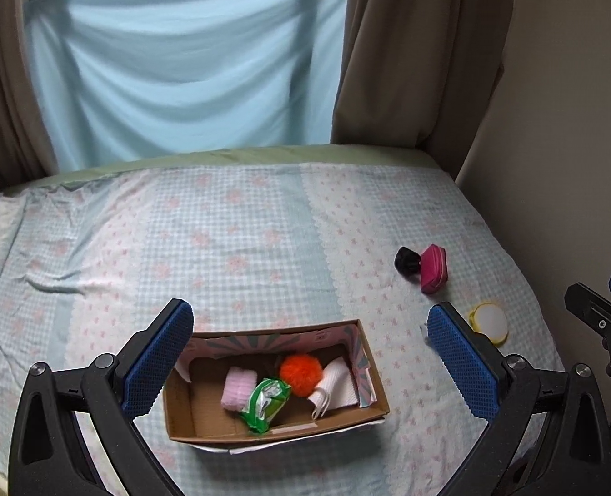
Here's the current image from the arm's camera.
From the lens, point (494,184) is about 858mm away.
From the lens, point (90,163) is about 955mm away.
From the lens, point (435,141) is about 958mm away.
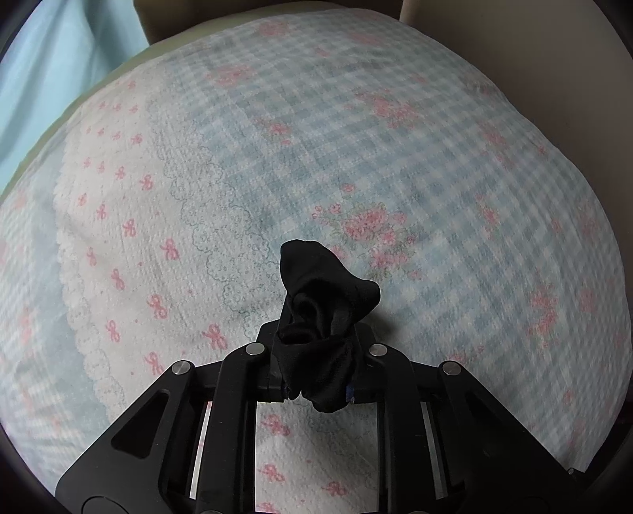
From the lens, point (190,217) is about 140mm away.
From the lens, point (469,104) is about 189mm away.
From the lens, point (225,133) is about 163mm away.
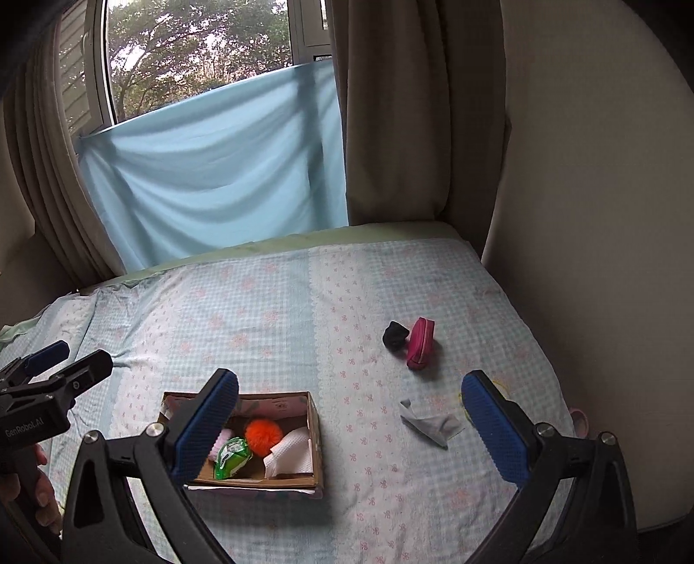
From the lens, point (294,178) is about 1021mm away.
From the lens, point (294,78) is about 724mm away.
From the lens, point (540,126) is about 502mm away.
